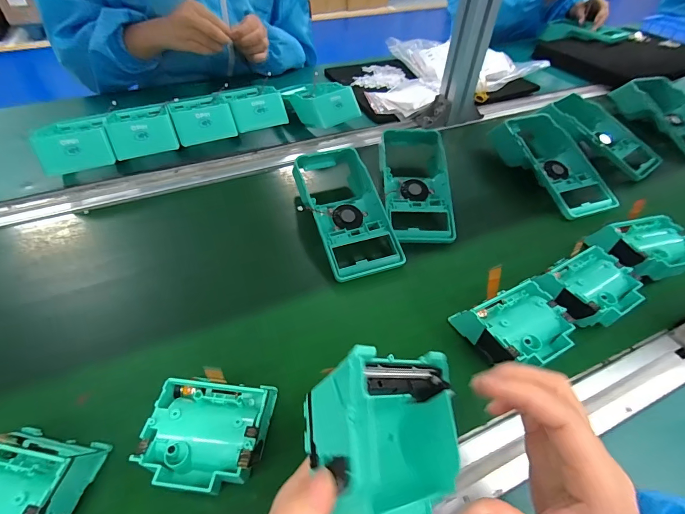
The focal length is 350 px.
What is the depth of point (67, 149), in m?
0.430
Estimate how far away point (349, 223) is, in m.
0.397
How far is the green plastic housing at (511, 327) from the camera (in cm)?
31.2
